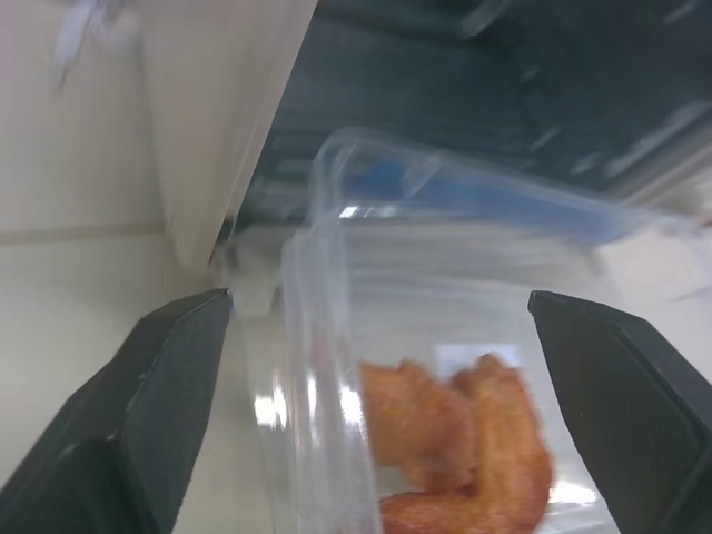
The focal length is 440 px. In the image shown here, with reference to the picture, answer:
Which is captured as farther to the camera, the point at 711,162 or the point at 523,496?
the point at 711,162

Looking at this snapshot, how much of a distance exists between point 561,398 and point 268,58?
9.9 centimetres

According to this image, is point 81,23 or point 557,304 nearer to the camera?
point 557,304

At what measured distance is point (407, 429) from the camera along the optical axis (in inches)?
7.28

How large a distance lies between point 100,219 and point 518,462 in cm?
21.3

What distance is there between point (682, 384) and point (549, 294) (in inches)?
1.40

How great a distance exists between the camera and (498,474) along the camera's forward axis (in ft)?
0.587

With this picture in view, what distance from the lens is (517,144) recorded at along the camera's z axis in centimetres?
29.0

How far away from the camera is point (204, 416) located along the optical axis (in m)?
0.081

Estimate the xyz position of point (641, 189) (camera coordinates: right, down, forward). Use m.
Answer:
(0.182, -0.050, 0.277)

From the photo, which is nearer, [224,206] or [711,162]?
[224,206]

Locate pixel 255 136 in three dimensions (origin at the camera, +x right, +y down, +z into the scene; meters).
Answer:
(-0.027, -0.036, 0.120)

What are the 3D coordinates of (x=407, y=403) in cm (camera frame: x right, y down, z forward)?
(2.2, 5.8, 18.9)

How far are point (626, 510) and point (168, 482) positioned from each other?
0.071 m

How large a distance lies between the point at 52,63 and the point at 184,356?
24.0 cm

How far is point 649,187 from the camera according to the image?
27.3cm

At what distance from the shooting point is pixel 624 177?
0.934ft

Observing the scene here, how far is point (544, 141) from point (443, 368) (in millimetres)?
182

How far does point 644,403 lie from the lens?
0.065 meters

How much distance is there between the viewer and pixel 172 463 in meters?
0.067

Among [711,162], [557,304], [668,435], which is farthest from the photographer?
[711,162]

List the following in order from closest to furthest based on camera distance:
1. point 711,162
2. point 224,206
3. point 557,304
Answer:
point 557,304, point 224,206, point 711,162

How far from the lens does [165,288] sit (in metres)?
0.193
